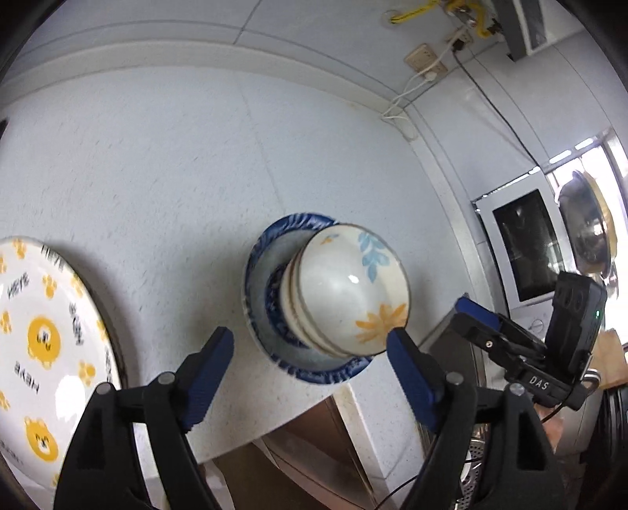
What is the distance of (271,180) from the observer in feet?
0.952

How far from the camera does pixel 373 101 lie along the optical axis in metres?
0.539

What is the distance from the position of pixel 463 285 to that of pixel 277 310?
55.8 cm

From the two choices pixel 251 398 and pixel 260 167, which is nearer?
pixel 251 398

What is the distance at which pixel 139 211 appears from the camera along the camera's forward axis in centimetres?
18.9

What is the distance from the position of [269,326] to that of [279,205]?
5.78 inches

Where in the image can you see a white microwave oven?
[522,251]

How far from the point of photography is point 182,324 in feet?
0.611

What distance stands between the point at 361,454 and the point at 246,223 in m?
0.360

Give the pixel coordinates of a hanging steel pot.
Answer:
(585, 232)

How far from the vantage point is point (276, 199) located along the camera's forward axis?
0.936ft

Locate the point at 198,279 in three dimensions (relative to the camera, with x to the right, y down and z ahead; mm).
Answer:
(-105, 15, 207)

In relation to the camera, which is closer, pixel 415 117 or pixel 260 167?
pixel 260 167

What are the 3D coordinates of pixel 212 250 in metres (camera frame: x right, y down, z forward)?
(-0.096, -0.013, 0.223)

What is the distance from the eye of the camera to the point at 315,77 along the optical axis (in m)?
0.408

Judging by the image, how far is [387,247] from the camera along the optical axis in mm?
233

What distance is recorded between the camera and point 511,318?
1.641ft

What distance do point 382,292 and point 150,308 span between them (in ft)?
0.724

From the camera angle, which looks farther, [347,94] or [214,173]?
[347,94]
